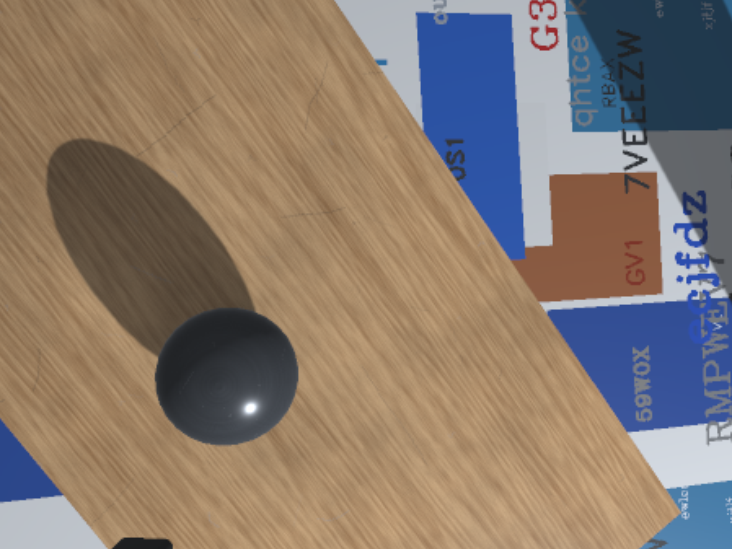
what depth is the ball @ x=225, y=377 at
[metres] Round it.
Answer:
Estimated at 0.21 m.
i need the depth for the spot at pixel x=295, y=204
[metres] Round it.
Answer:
The spot at pixel x=295, y=204 sits about 0.28 m away.
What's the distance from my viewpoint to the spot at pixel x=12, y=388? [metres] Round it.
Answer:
Approximately 0.26 m.
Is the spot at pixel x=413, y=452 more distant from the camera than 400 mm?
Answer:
No
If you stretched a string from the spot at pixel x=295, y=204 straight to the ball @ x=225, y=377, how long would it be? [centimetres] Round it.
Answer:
Estimated: 10 cm.
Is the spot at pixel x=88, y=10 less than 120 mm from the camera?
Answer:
No
